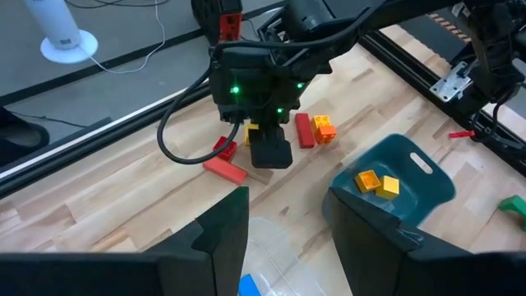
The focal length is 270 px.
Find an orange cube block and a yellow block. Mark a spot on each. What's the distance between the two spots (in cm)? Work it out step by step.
Orange cube block: pixel (325, 132), depth ≈ 51.3 cm
Yellow block: pixel (388, 191), depth ≈ 47.3 cm
Difference across the image ≈ 14.9 cm
Depth difference = 51.3 − 47.3 = 4.0 cm
Straight-line distance = √(difference across the image² + depth difference²) = √(14.9² + 4.0²) = 15.4 cm
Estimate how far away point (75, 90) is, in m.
1.504
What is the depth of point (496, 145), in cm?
59.7
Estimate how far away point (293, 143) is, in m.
0.527
